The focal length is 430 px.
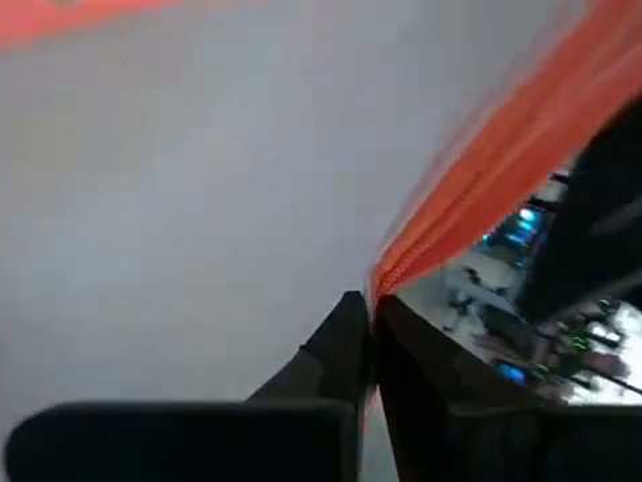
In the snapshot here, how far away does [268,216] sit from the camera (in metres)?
0.34

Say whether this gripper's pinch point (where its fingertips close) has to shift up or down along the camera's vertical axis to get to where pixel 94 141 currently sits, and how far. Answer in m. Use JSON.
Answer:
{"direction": "up", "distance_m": 0.068}

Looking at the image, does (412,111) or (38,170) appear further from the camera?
(412,111)

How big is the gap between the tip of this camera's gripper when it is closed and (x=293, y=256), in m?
0.28

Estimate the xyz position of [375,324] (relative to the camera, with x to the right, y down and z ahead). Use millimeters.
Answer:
(11, 17, 90)

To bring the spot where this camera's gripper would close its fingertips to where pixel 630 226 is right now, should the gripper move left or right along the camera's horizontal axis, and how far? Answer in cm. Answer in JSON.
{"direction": "right", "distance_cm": 9.8}

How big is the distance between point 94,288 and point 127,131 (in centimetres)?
8.8

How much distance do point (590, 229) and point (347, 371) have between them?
12.7cm

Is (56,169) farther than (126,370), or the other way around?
(126,370)

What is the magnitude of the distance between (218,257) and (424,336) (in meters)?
0.25

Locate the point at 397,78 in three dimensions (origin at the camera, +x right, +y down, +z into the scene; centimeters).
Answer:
(7.4, -15.7, 41.6)

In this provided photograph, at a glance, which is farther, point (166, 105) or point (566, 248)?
point (166, 105)

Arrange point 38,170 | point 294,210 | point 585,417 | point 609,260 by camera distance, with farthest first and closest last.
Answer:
1. point 294,210
2. point 38,170
3. point 609,260
4. point 585,417

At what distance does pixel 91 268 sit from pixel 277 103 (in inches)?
6.26

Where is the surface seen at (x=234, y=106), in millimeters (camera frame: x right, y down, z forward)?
(-54, -84, 273)

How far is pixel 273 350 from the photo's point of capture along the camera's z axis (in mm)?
413

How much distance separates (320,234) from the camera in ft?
1.34

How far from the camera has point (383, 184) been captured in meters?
0.47

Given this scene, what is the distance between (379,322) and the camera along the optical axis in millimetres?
90

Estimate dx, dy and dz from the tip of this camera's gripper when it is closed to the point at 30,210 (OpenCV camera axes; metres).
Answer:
(-0.147, -0.033, 0.092)

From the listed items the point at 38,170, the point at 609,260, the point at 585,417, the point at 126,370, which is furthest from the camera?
the point at 126,370

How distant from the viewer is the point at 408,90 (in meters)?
0.44

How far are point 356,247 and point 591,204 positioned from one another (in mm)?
324

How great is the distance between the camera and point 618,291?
14.1cm

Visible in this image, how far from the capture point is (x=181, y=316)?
302 mm

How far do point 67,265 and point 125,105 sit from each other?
0.09 metres

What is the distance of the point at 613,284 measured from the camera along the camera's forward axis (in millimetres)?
139
